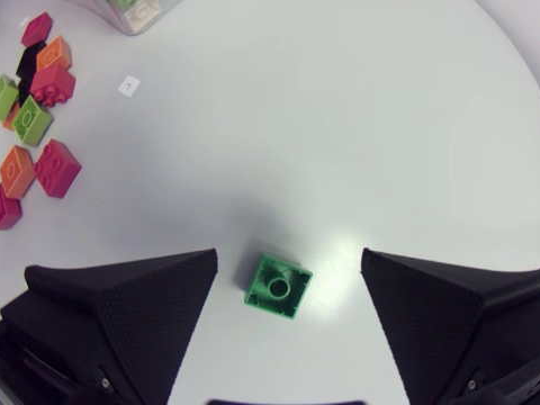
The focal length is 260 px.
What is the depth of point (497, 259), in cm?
20.5
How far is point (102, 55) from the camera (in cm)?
15.3
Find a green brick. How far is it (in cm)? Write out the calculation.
Pixel: (281, 279)
Edges: (253, 277), (302, 296)
Size in pixels = sqrt((302 - 253)**2 + (296 - 277)**2) = 53 px
True size ~ 3.3 cm
Distance from the camera = focal length * true size / size in pixels = 260 * 3.3 / 53 = 16.2 cm
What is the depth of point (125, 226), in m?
0.147
